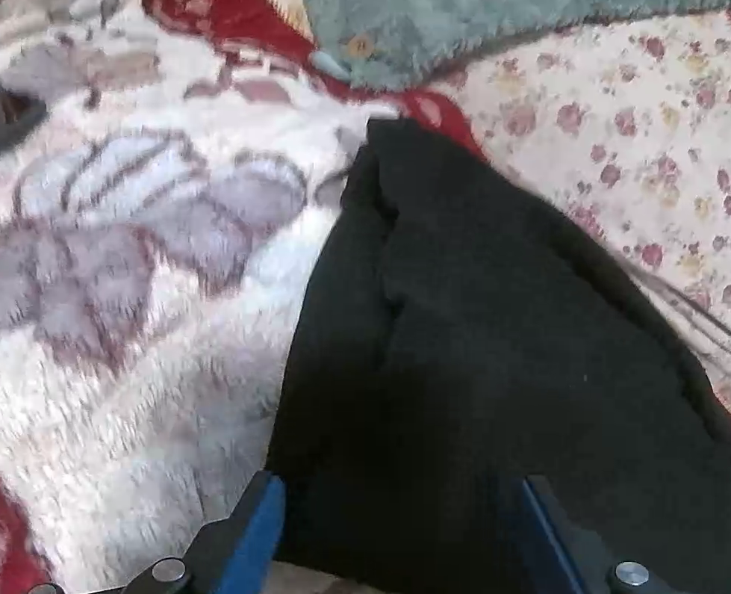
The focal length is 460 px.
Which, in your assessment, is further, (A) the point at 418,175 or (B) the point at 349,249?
(A) the point at 418,175

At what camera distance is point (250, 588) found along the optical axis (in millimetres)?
76

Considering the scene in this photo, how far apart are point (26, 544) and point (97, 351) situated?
59mm

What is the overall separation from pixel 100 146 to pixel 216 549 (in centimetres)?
17.9

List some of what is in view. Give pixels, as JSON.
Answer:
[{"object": "black pants", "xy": [478, 363]}]

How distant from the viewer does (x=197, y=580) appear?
67 millimetres

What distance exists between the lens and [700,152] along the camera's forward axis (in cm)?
37.6

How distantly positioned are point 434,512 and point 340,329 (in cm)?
7.0

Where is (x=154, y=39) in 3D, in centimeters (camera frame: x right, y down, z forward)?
(-16.1, -20.3, 28.7)

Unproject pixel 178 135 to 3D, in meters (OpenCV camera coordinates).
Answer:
(-0.089, -0.080, 0.201)

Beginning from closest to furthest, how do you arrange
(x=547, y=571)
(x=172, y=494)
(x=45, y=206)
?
(x=547, y=571), (x=172, y=494), (x=45, y=206)

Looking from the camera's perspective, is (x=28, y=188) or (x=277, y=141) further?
(x=277, y=141)

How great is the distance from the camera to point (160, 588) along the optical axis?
62 millimetres

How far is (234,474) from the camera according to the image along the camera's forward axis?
124mm

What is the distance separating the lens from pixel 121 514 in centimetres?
10.3

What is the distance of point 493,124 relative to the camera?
402 mm

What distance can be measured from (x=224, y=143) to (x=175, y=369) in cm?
12.1

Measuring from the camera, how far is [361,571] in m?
0.118
